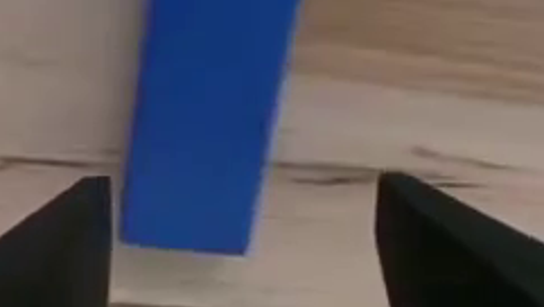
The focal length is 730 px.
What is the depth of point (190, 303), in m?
0.162
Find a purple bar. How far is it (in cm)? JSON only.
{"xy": [224, 28], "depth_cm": 13.0}
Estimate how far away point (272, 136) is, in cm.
13.9
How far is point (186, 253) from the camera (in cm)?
15.6
